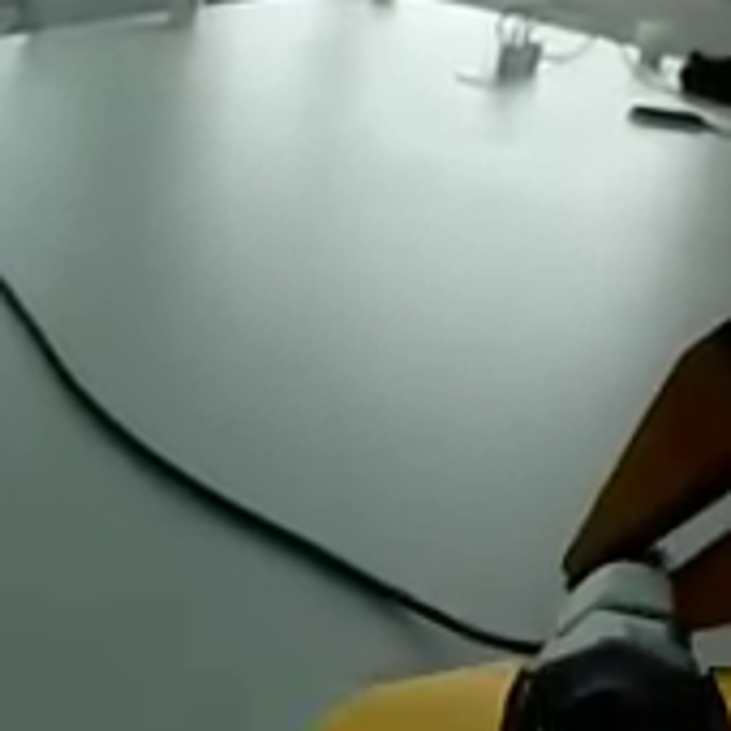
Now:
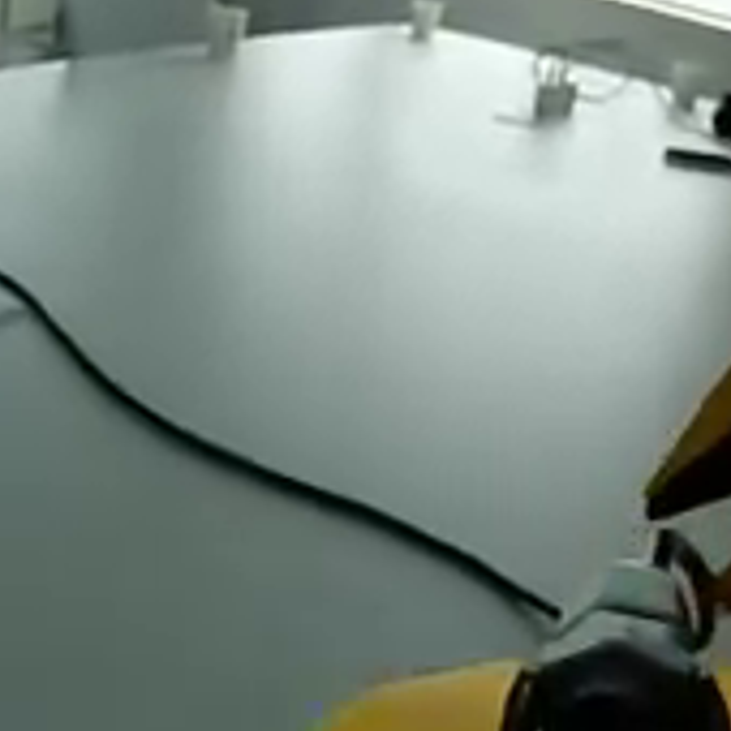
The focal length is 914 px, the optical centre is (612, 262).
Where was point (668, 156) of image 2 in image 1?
[634, 114]
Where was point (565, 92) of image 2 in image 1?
[529, 52]
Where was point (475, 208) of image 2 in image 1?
[437, 170]
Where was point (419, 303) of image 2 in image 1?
[381, 266]
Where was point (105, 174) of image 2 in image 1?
[65, 145]
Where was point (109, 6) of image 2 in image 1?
out of view
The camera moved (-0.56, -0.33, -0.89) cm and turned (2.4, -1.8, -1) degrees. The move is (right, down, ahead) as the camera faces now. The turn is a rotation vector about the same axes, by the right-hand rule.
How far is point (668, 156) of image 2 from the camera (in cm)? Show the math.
In image 1: (634, 114)
Lens distortion: small
With the camera's turn undone = (634, 114) rotated by (-2.4, 1.8, 1) degrees = (665, 154)
Parallax in x = 665 - 668 = -3 px, too small to triangulate
Depth by eye ≈ 141.4 cm
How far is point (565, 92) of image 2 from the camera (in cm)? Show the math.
In image 1: (529, 52)
Lens distortion: small
With the camera's turn undone = (529, 52) rotated by (-2.4, 1.8, 1) degrees = (562, 91)
Parallax in x = 562 - 565 = -3 px, too small to triangulate
Depth by eye ≈ 157.6 cm
